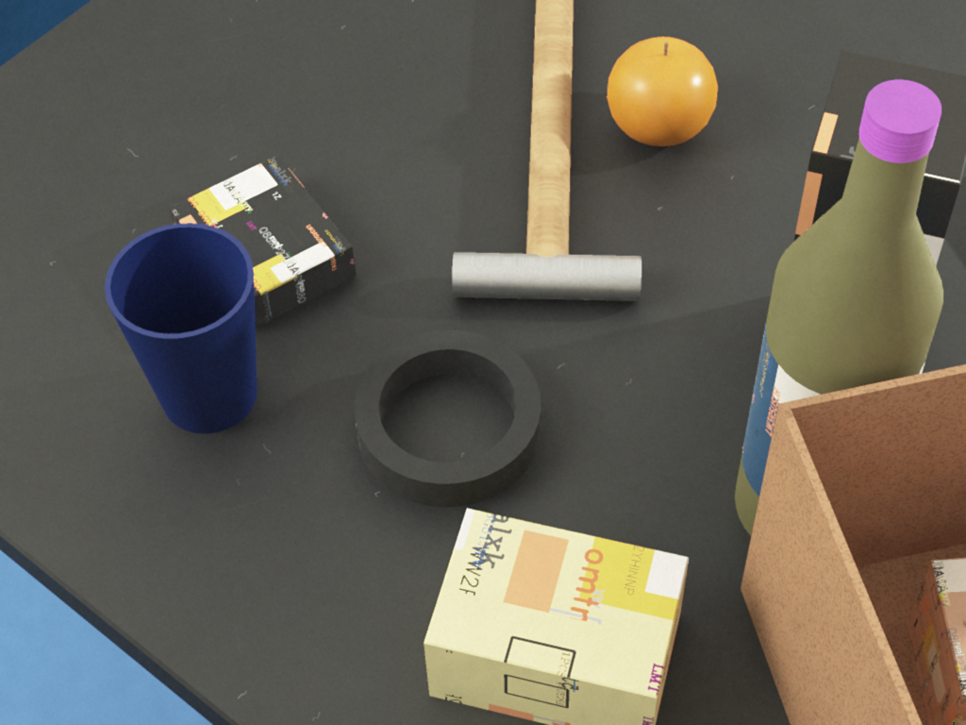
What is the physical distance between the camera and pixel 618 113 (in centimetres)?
105.4

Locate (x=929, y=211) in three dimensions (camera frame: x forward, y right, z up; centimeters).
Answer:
(81.9, 21.5, 7.3)

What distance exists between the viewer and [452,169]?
3.521ft

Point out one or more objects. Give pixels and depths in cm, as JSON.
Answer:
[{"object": "hammer", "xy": [549, 196], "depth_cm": 102.4}, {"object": "bottle", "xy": [852, 281], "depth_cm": 73.5}]

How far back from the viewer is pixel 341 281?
1018 millimetres

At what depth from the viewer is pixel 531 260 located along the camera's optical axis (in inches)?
39.12

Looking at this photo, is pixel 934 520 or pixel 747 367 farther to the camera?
pixel 747 367

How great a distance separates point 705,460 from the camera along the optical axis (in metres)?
0.940

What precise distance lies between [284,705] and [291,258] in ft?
0.891

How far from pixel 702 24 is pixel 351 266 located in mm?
314

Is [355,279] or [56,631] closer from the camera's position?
[355,279]

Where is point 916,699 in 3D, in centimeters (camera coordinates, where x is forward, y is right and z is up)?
(85.0, 21.7, -16.8)

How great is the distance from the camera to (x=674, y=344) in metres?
0.988

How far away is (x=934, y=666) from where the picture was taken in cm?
82.5

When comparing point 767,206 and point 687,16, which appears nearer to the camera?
point 767,206

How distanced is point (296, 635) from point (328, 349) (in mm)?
185

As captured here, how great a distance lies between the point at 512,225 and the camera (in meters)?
1.045

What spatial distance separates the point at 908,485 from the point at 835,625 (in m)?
0.125
